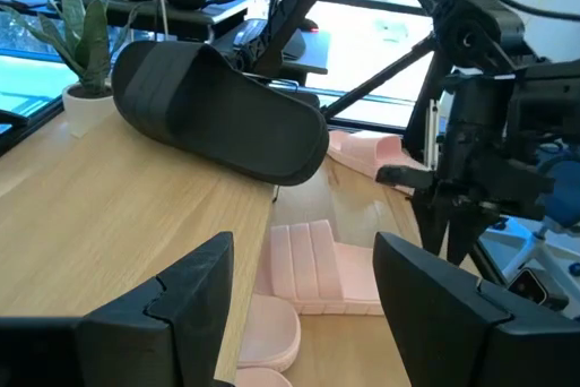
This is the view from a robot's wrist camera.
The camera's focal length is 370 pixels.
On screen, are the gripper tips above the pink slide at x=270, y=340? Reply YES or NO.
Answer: YES.
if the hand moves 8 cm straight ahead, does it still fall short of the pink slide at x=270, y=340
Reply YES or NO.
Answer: YES.
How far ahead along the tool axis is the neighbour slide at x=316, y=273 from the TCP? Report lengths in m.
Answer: 0.249 m along the approach axis.
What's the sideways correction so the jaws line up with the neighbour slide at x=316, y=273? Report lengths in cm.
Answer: That's 4.1 cm right.
